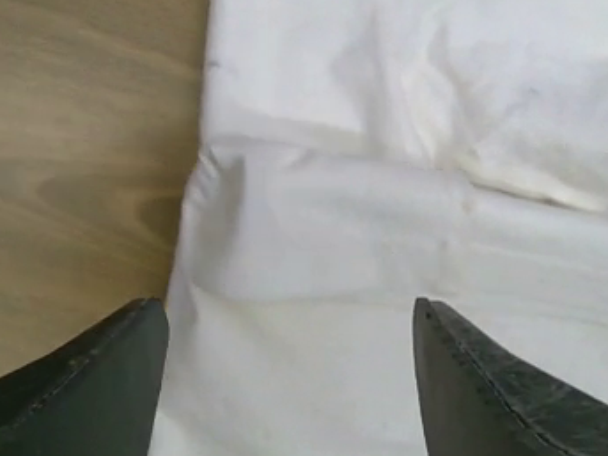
Prompt: Range to the point at (135, 109) in mm?
Response: approx. 256 mm

Prompt: In this photo, does the point at (126, 212) lie less than 110 mm from the point the shot was taken from?
Response: nope

Prompt: What is the depth value of the point at (192, 71) in mm?
Response: approx. 260 mm

Prompt: What distance is the point at (406, 318) from the camera at in mm?
Response: approx. 280 mm

Prompt: what depth is the point at (254, 240) at
Measure in mm.
Response: approx. 263 mm

Prompt: depth from camera for the point at (344, 213)
Measure in mm.
Response: approx. 270 mm

